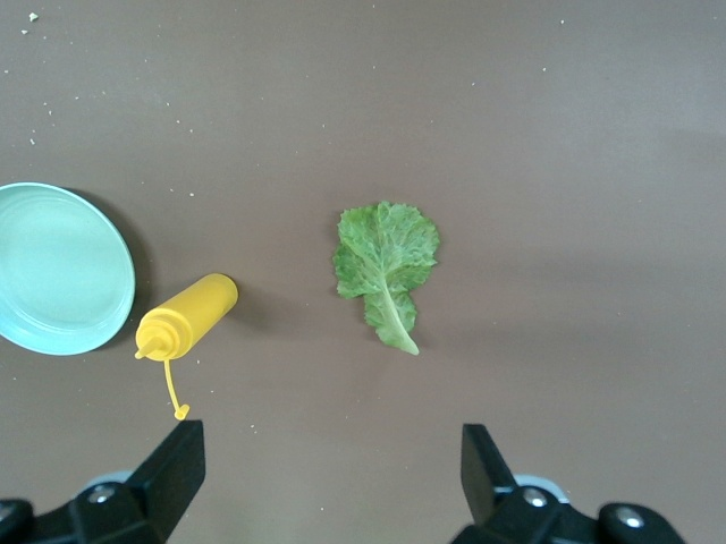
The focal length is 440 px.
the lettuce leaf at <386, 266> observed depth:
48 cm
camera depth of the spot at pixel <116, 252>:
50 cm
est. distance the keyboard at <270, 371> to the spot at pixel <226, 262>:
no keyboard in view
